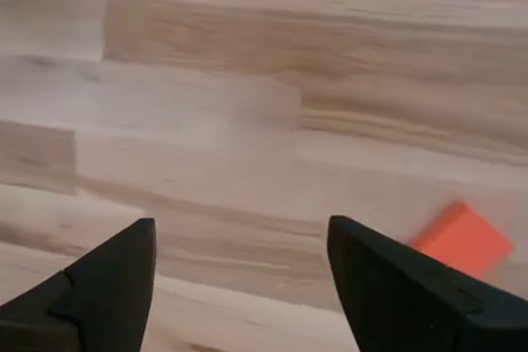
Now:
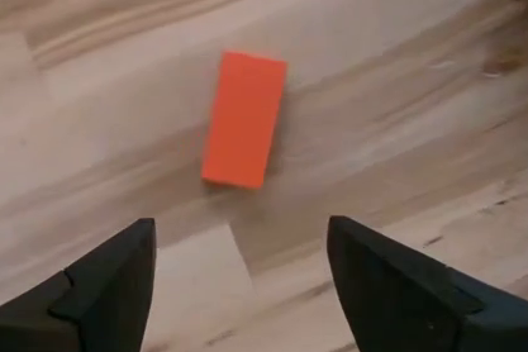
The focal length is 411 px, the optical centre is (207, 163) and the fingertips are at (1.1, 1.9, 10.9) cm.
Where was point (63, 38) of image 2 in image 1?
[333, 113]
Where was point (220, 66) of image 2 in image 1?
[447, 207]
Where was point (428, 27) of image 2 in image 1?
out of view
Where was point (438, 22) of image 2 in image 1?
out of view
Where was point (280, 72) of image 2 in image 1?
[503, 252]
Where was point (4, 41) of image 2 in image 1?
[285, 89]
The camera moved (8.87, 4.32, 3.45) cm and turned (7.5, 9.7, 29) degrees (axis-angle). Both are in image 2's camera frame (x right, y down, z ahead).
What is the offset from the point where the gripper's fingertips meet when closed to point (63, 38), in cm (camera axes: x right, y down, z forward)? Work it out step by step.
Same point in image 1: (333, 113)
Lens distortion: small
Corrected for the turn = (333, 113) rotated by (-7.5, -9.7, -29) degrees = (237, 130)
Parallax in x = 237 − 63 = 174 px
Pixels from centre = 237 − 207 = 30 px
Depth = (focal length × move right − pixels from centre × move ahead) ÷ parallax = (411 × 8.87 − 30 × 3.45) ÷ 174 = (3645.57 − 103.5) ÷ 174 = 3542.07 ÷ 174 = 20.4 cm
Right of the camera = (x − centre x) × depth ÷ focal length = (63 − 207) × 20.4 ÷ 411 = -7.1 cm
Down from the camera = (y − centre y) × depth ÷ focal length = (38 − 163) × 20.4 ÷ 411 = -6.2 cm
Offset = (right, down, depth) − fingertips = (-7.1, -6.2, 20.4) − (1.1, 1.9, 10.9) = (-8.2, -8.1, 9.5) cm
Between the fingers? no
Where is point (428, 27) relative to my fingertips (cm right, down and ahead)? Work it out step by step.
Same point in image 1: out of view, so can't triangulate
Depth ≈ 19.9 cm
Right of the camera = (x − centre x) × depth ÷ focal length = (428 − 207) × 19.9 ÷ 411 = 10.7 cm
Down from the camera = (y − centre y) × depth ÷ focal length = (27 − 163) × 19.9 ÷ 411 = -6.6 cm
Offset = (right, down, depth) − fingertips = (10.7, -6.6, 19.9) − (1.1, 1.9, 10.9) = (9.6, -8.5, 9.0) cm
Between the fingers? no
